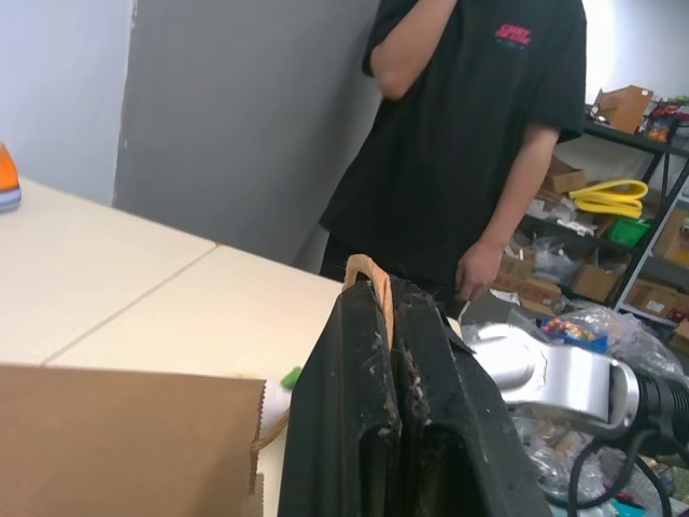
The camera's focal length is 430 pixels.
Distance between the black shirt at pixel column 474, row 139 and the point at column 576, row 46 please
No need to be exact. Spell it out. Twenty-six centimetres
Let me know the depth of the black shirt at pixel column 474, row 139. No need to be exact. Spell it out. Eighty-four centimetres
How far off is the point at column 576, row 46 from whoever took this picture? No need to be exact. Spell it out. Eighty centimetres
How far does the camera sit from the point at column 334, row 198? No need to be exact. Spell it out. Ninety-five centimetres
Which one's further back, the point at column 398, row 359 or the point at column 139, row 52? The point at column 139, row 52
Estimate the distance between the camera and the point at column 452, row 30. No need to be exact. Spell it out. Eighty-one centimetres
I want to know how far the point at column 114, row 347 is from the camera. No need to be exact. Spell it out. Thirty-nine centimetres
